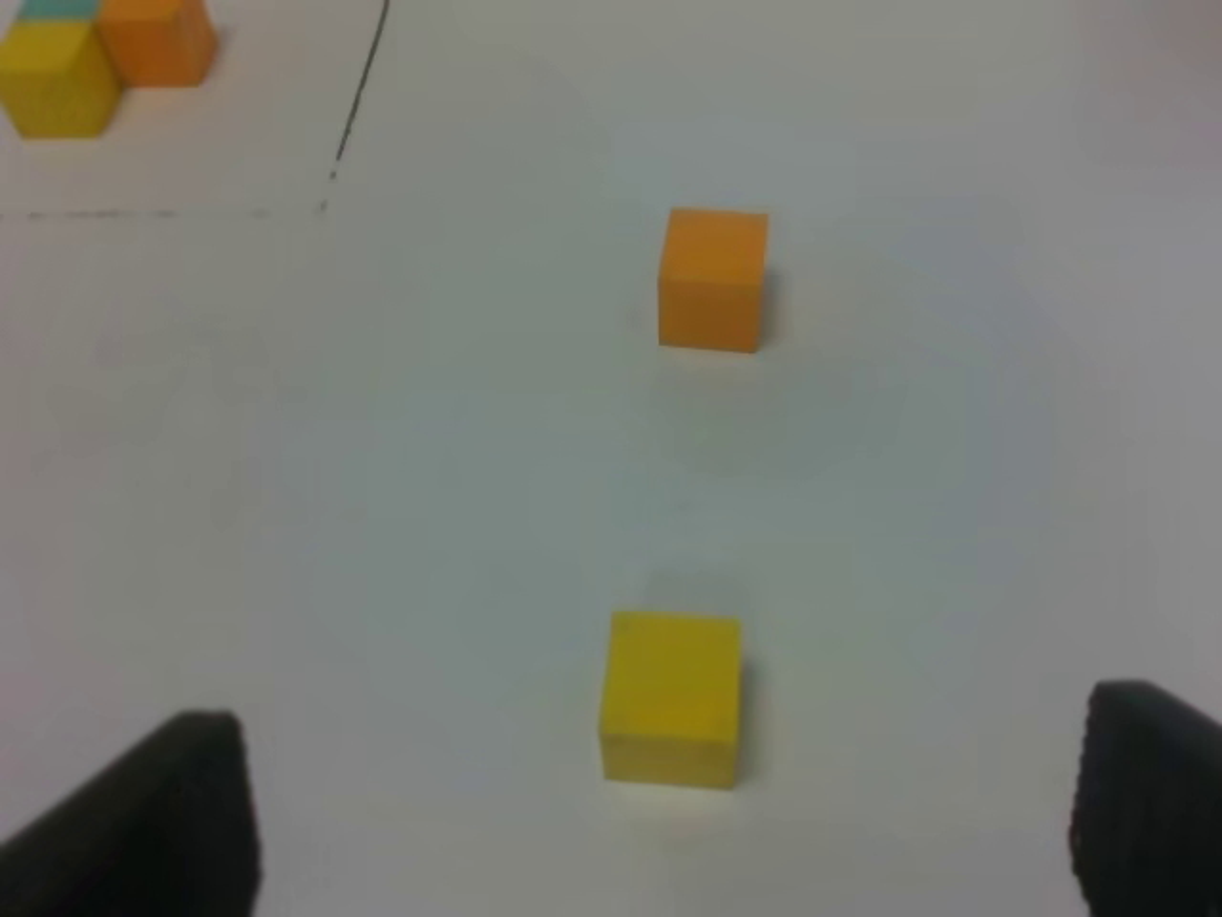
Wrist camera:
breadth of the orange cube at (715,279) - 33 mm
closer one (the orange cube at (715,279), the yellow cube at (671,698)) - The yellow cube
